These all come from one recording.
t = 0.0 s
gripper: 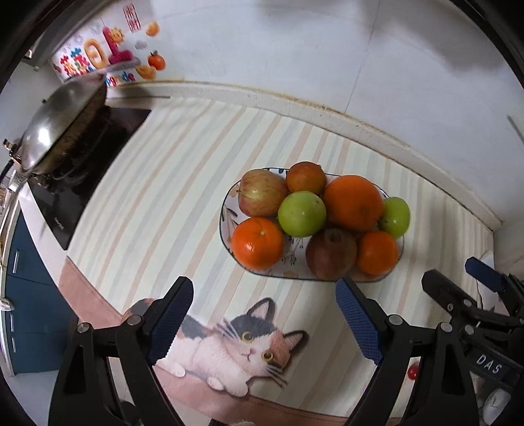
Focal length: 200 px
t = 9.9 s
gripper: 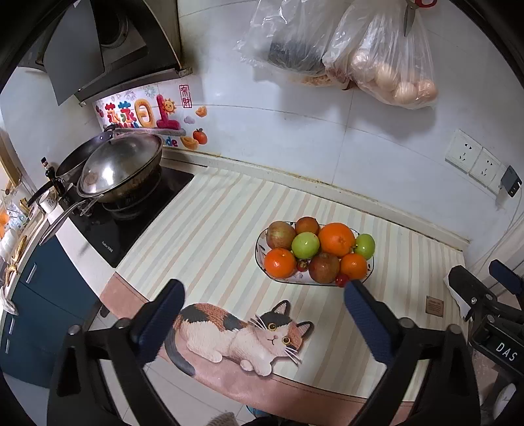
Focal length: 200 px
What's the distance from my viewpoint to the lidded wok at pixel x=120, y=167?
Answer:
42.6 centimeters from the camera.
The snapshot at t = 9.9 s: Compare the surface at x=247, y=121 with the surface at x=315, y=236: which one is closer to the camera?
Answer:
Going with the surface at x=315, y=236.
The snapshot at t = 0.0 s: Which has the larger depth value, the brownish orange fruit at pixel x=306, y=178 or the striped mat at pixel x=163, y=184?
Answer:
The more distant is the striped mat.
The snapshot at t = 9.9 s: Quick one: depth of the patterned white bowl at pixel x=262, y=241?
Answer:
Close to 46.1 centimeters.
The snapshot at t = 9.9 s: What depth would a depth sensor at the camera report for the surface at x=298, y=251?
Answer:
Maybe 39.9 centimeters.
